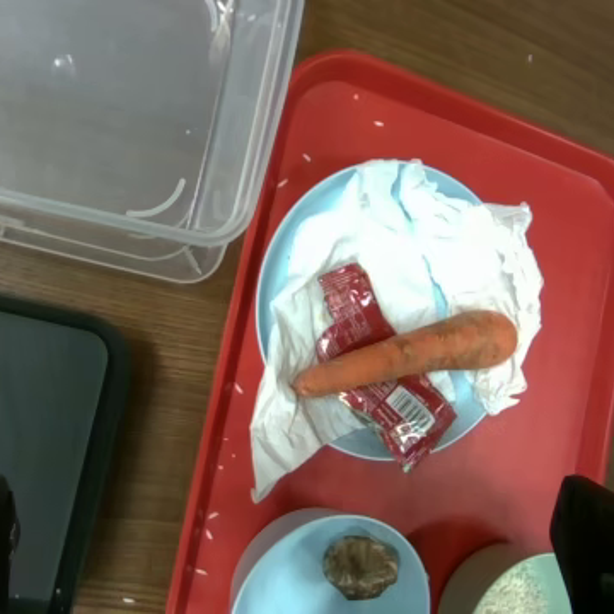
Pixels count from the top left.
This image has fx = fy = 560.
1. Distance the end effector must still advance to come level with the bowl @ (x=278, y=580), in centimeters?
15.5
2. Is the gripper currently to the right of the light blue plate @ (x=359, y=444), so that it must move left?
No.
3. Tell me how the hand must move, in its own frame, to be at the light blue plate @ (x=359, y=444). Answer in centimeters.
right: 4.3, then down: 15.1, then forward: 19.7
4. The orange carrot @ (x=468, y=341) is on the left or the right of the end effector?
right
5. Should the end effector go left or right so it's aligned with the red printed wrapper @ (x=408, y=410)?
right
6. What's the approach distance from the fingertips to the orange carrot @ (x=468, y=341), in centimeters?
22.1
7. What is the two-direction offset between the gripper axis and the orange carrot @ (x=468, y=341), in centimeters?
right: 10.8, then down: 9.3
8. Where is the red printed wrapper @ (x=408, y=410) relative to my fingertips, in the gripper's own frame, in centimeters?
right: 7.4, then down: 13.4, then forward: 20.9
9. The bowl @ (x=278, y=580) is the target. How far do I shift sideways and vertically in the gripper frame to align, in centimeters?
left: 0.6, then down: 22.1
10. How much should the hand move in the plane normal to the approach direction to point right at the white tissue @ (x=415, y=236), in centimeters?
right: 8.1, then down: 4.2
